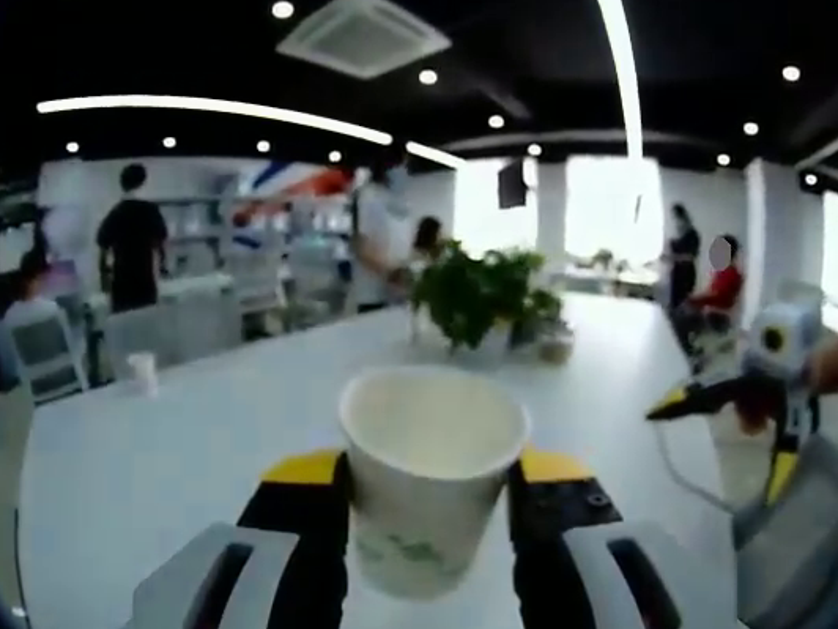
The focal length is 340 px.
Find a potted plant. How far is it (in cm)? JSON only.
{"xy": [484, 297], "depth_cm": 72.7}
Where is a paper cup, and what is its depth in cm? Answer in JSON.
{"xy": [435, 434], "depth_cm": 13.0}
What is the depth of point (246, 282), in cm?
254.4
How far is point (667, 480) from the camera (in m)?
0.331
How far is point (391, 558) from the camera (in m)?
0.095
